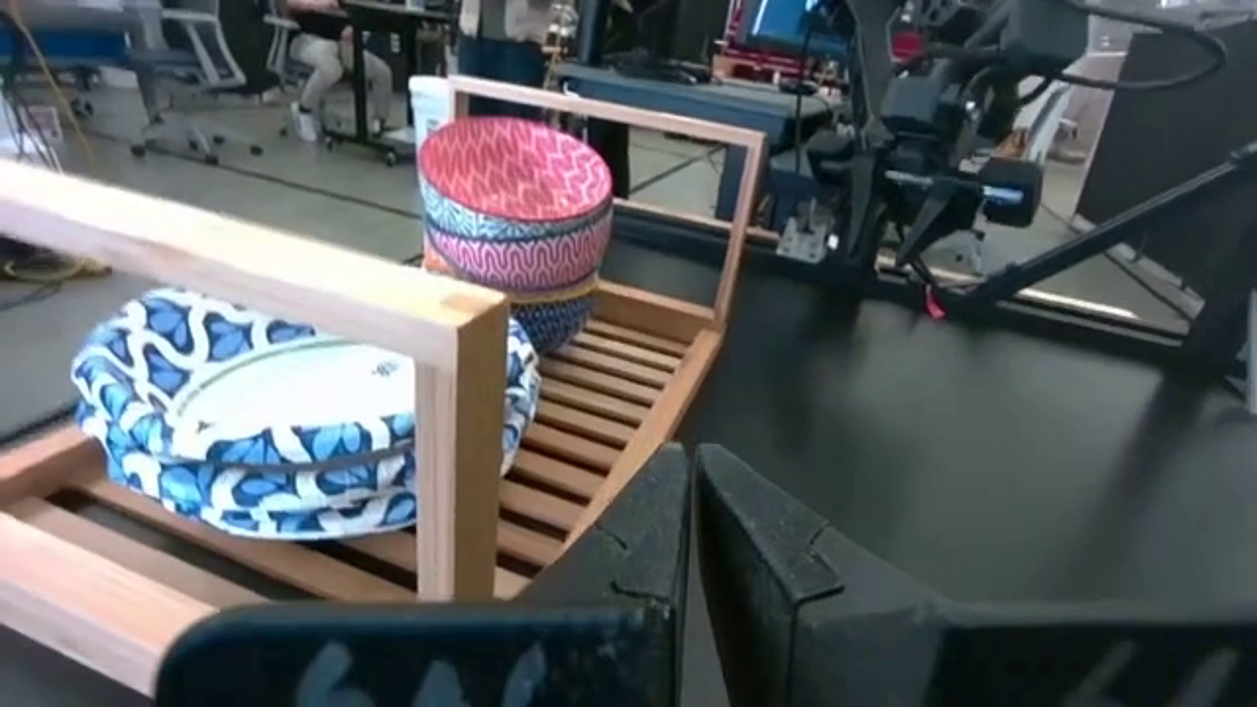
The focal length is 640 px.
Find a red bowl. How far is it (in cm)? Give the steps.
Position in the image: (503, 165)
Opposite edges: (421, 169), (607, 169)
Size in pixels = 607 - 421 = 186 px
Actual size ~ 11.8 cm
Distance from the camera = focal length * actual size / size in pixels = 640 * 11.8 / 186 = 40.6 cm
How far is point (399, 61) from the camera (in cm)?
434.5
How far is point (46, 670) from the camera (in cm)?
21.6
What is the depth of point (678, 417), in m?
0.39
